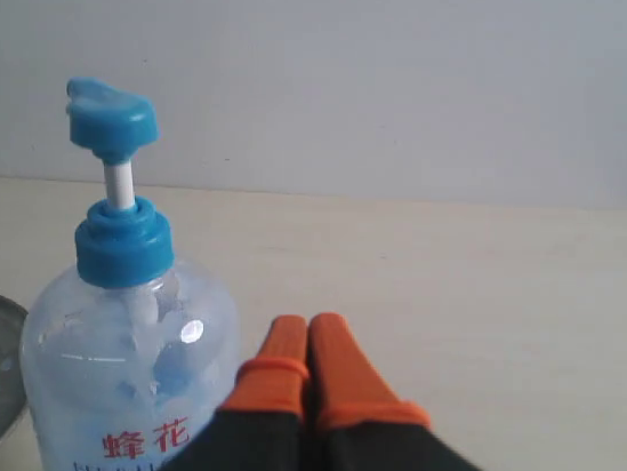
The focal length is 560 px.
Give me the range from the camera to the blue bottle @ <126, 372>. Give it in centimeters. Depth: 20.6 cm.
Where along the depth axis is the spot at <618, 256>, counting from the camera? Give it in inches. Estimated at 25.1 in.
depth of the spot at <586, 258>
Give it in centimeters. The spot at <586, 258> sits about 62.9 cm away.
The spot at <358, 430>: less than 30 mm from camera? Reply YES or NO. NO
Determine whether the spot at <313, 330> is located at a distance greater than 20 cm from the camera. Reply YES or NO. NO
